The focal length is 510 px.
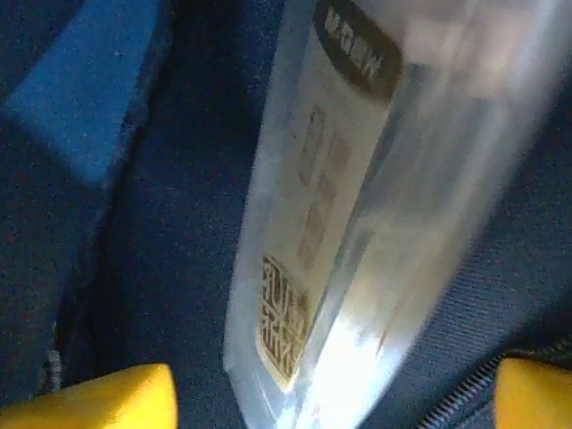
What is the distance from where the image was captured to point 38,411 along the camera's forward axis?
0.255ft

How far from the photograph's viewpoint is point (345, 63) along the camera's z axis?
0.293 ft

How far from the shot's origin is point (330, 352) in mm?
108

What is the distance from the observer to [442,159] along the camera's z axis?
0.09 metres

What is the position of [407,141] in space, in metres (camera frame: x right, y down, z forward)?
(0.022, -0.013, 0.089)

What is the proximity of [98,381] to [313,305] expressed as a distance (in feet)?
0.14

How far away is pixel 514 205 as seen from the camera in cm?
8.6

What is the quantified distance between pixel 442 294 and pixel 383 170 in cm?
2.7

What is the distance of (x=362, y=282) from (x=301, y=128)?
0.105 feet

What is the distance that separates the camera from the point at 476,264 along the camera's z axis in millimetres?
93

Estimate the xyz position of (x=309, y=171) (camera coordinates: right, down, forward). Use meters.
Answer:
(0.005, -0.009, 0.102)

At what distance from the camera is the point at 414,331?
0.10m

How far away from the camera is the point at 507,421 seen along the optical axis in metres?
0.09

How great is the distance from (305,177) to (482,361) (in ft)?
0.16

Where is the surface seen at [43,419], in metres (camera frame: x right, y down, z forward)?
(-0.034, 0.029, 0.076)

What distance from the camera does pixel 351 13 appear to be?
0.283ft
